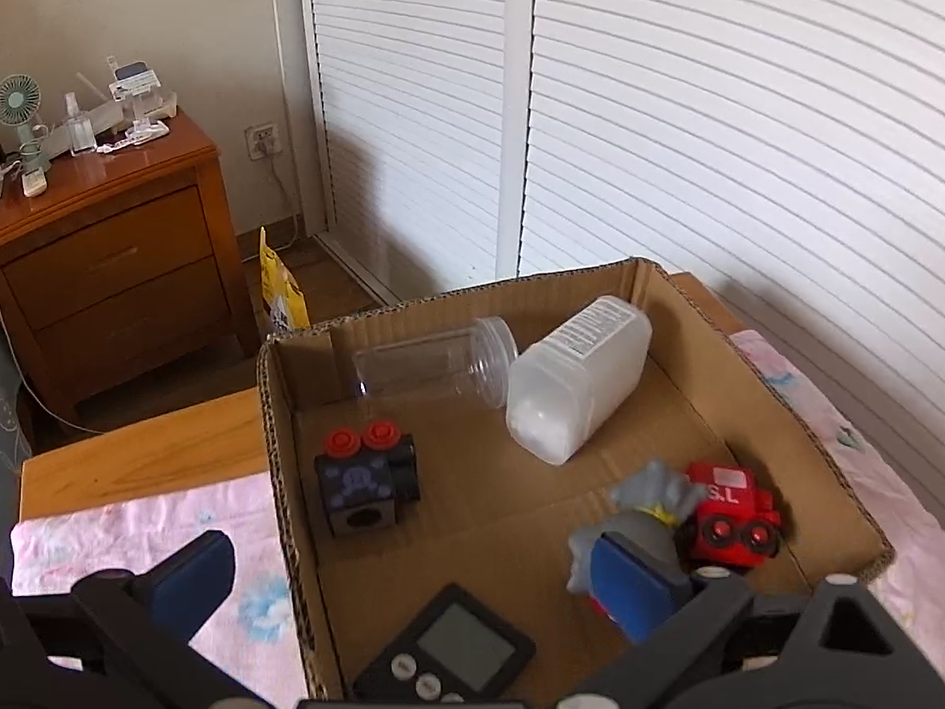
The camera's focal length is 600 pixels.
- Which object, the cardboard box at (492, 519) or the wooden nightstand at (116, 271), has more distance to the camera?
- the wooden nightstand
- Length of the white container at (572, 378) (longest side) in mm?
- 102 mm
